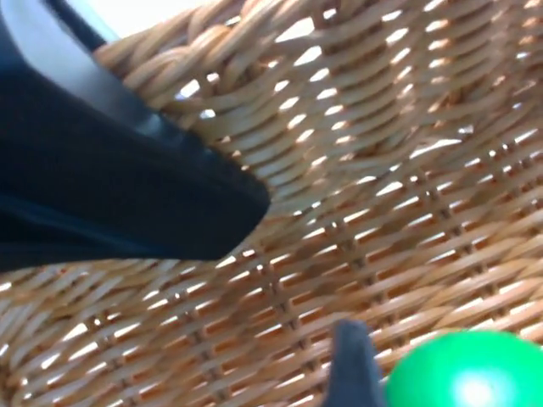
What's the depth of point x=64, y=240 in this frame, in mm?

92 mm

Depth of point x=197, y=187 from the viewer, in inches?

3.9 in

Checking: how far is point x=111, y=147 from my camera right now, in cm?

8.2 cm

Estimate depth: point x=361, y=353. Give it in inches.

3.9 in

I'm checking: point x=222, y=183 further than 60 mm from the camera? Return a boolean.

True

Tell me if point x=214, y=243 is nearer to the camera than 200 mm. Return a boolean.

True

